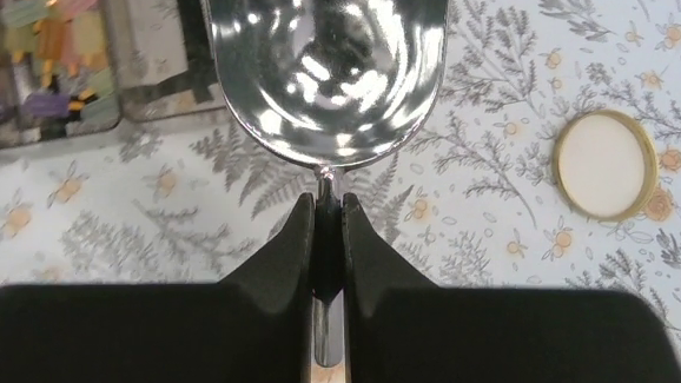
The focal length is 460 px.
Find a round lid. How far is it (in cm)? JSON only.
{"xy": [606, 156], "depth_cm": 36.1}
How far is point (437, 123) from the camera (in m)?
0.345
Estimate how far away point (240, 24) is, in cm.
11.9
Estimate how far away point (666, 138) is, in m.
0.374
